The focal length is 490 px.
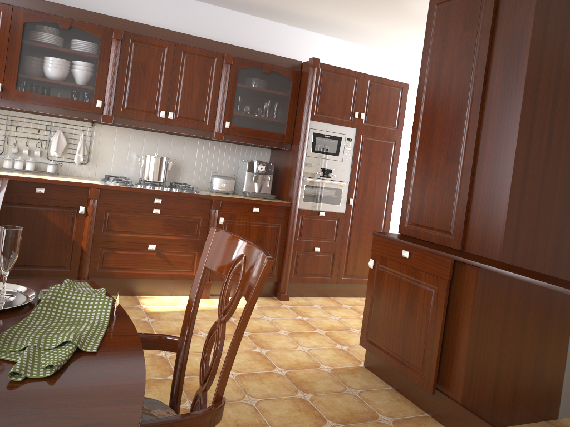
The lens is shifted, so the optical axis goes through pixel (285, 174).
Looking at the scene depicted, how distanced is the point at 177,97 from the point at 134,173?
0.81 m

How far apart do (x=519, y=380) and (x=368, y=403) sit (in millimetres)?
737

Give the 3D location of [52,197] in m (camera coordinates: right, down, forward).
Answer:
(-1.60, 0.16, 3.38)

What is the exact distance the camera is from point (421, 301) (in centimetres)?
244

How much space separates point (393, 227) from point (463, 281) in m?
3.05

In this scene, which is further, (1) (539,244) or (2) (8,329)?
(1) (539,244)

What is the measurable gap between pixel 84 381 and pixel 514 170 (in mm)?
2093

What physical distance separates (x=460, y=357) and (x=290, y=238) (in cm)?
201

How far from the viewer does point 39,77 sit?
341 cm

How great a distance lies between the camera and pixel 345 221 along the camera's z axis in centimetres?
439

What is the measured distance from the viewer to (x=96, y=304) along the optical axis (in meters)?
0.97

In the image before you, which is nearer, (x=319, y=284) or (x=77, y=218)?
(x=77, y=218)

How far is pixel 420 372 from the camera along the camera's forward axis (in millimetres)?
2402

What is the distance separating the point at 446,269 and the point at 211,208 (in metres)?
2.04

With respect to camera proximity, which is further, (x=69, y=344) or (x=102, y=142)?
(x=102, y=142)

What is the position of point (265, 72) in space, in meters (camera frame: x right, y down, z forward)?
(-0.16, -0.85, 4.09)

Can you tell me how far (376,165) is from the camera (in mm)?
4488

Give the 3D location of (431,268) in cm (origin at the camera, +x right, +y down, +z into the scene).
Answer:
(72, 46, 241)

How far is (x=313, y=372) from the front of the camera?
2.70 metres

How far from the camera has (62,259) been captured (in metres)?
3.44

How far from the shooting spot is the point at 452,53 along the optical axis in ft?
8.80

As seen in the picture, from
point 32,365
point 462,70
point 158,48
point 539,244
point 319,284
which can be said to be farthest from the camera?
point 319,284

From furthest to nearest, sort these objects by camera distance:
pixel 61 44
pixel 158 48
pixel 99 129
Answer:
pixel 99 129, pixel 158 48, pixel 61 44
